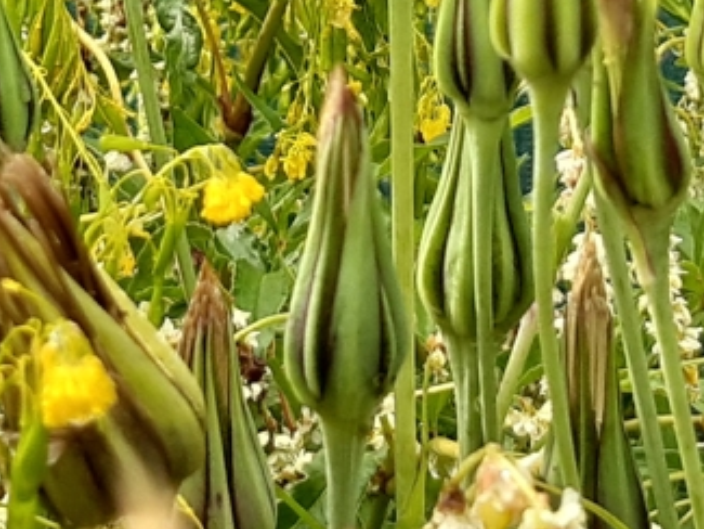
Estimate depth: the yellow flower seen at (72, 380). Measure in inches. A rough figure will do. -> 11 in
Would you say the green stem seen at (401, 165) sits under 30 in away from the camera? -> yes
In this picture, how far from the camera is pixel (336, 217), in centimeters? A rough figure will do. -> 32 cm
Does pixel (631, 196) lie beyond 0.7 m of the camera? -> no
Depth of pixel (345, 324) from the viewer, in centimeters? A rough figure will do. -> 32 cm
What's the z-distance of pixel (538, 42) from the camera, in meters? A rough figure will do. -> 0.34 m
